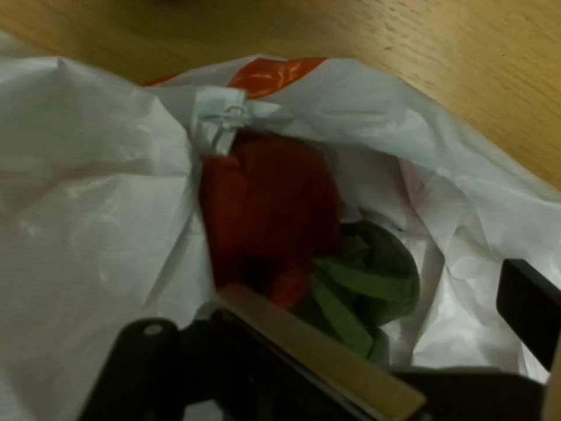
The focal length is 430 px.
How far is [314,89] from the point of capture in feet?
0.55

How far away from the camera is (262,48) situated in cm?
20.5

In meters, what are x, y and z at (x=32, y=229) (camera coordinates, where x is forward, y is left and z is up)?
(0.146, 0.081, -0.006)

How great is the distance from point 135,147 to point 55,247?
1.67 inches

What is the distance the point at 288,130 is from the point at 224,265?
0.06 metres

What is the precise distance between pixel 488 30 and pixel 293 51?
96 mm

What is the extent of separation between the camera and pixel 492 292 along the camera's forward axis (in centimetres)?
20.9

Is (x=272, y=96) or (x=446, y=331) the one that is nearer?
(x=272, y=96)

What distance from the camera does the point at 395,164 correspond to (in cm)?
20.4

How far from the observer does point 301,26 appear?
0.20 meters

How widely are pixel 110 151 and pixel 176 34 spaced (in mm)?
81

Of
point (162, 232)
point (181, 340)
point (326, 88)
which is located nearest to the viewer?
point (181, 340)

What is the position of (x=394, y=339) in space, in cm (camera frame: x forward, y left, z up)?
(22.4, -6.1, -6.8)

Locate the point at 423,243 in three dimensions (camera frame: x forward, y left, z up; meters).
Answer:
(0.213, -0.072, -0.017)

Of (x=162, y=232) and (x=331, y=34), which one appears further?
(x=331, y=34)

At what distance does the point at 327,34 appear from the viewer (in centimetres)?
20.4

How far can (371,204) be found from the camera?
207 millimetres

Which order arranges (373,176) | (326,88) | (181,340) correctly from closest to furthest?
1. (181,340)
2. (326,88)
3. (373,176)

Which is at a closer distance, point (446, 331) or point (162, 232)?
point (162, 232)

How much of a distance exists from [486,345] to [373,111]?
0.14m

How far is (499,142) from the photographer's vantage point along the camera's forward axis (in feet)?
0.70

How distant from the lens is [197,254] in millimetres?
147

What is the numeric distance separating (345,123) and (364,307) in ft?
0.24
